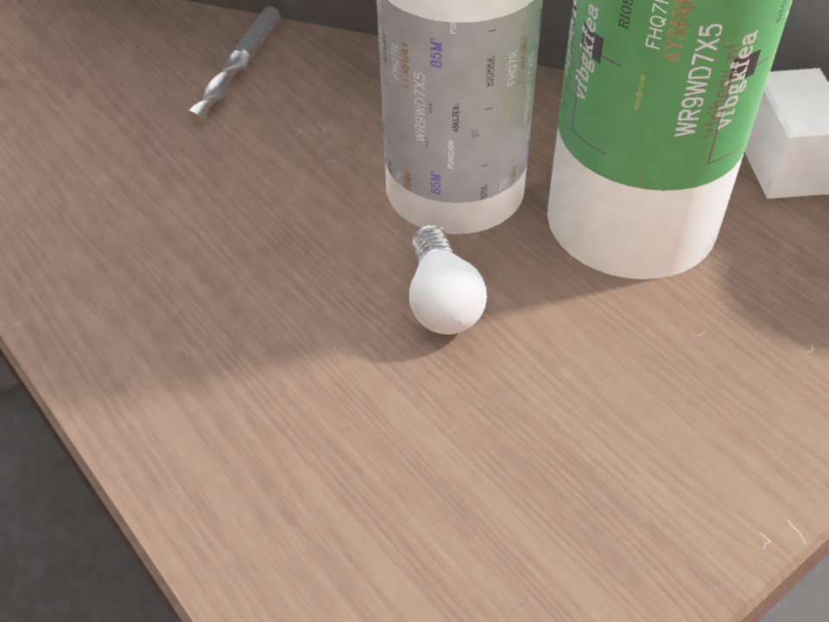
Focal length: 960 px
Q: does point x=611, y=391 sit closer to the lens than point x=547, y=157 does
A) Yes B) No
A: A
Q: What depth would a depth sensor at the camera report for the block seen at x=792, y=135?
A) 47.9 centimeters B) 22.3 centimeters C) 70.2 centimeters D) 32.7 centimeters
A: D
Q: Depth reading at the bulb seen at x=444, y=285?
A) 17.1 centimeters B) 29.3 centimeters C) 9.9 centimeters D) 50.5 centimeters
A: B
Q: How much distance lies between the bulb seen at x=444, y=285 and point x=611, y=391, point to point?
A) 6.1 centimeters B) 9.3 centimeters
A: A
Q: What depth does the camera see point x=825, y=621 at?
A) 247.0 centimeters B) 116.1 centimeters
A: B
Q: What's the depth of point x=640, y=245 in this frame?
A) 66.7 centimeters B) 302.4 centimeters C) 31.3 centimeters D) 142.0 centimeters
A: C
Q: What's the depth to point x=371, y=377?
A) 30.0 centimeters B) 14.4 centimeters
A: A
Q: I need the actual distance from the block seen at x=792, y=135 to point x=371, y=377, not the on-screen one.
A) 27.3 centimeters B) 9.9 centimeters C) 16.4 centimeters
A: C
